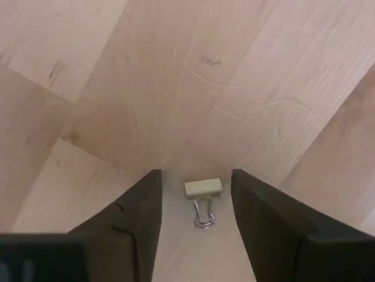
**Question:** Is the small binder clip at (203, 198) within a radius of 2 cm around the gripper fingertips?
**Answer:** Yes

